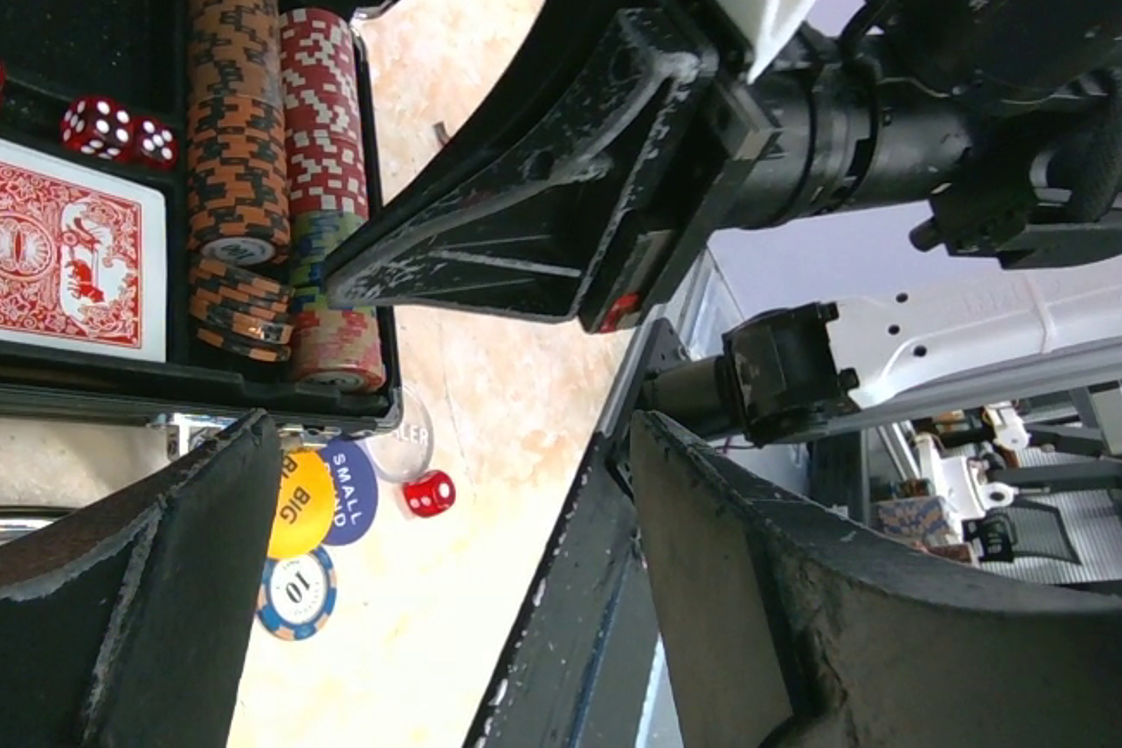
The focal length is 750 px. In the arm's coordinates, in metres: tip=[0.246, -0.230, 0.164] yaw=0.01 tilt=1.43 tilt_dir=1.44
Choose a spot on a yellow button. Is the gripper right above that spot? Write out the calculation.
Yellow button: at (306, 488)
Spot straight below the gripper: (115, 550)
Gap right in the picture ≈ 0.070 m
Gap up in the picture ≈ 0.036 m
Picture right, in the arm's axes = (cos(yaw), sin(yaw)) = (cos(0.01), sin(0.01)) = (1.000, 0.010)
Picture up, in the arm's axes = (-sin(yaw), cos(yaw)) = (-0.010, 1.000)
Move = gap right × picture right + gap up × picture up = 0.070 × (1.000, 0.010) + 0.036 × (-0.010, 1.000) = (0.070, 0.037) m
Target = tip + move = (0.246, -0.230) + (0.070, 0.037) = (0.316, -0.193) m
Distance to move = √(0.070² + 0.037²) = 0.079 m
Lined up (within 0.02 m)? 0.079 ≥ 0.02, so no
